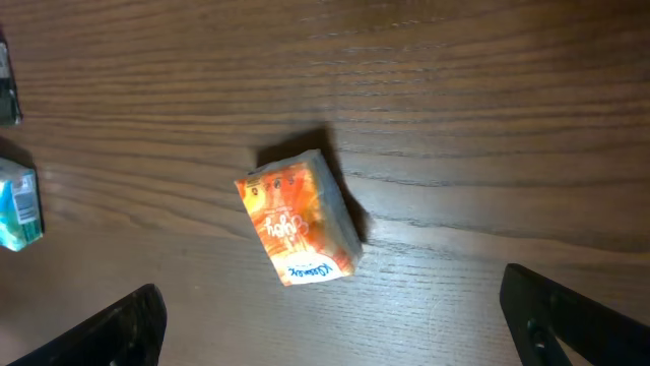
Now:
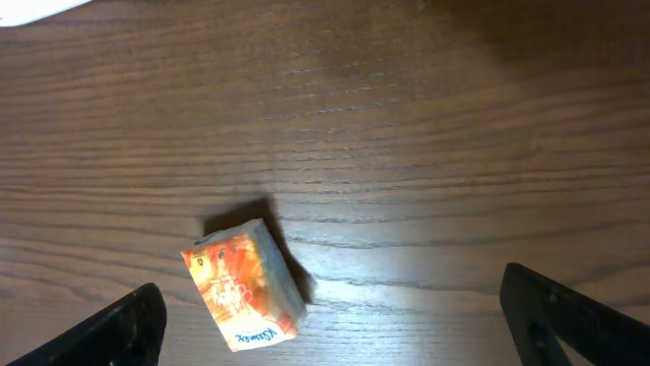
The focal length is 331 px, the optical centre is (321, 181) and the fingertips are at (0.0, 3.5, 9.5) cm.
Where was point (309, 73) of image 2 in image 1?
out of view
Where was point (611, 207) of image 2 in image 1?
out of view
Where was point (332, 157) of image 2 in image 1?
[403, 80]
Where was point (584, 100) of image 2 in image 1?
out of view
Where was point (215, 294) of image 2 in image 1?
[270, 225]
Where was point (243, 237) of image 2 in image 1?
[301, 166]
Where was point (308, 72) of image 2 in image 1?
out of view
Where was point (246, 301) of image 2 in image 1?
[302, 234]
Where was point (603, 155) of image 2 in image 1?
out of view
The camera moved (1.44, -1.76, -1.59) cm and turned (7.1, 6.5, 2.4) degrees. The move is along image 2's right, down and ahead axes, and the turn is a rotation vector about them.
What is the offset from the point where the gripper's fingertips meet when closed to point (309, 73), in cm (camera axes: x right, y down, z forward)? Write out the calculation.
In image 1: out of view, so can't triangulate
Depth by eye: about 18.5 cm
Right of the camera = (x - centre x) * depth / focal length = (309 - 321) * 18.5 / 331 = -0.7 cm
Down from the camera = (y - centre y) * depth / focal length = (73 - 181) * 18.5 / 331 = -6.0 cm
Offset = (right, down, depth) - fingertips = (-0.7, -6.0, 18.5) - (0.0, 3.5, 9.5) = (-0.7, -9.5, 9.0) cm
If I closed now, would that point be between the fingertips? no
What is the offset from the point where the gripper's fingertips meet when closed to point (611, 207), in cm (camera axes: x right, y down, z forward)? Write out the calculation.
In image 1: out of view, so can't triangulate
Depth by eye: about 17.3 cm
Right of the camera: about 15.4 cm
Down from the camera: about 1.4 cm
Offset = (right, down, depth) - fingertips = (15.4, 1.4, 17.3) - (0.0, 3.5, 9.5) = (15.4, -2.1, 7.8) cm
If I closed now, would that point be between the fingertips? no
